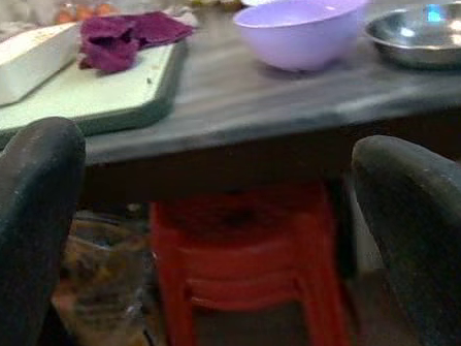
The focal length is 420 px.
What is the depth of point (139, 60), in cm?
56.1
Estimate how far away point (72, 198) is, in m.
0.09
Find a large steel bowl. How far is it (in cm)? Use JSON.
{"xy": [458, 34], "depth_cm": 44.1}
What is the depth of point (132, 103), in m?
0.41
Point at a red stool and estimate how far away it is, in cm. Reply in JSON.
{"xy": [255, 249], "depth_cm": 60.5}
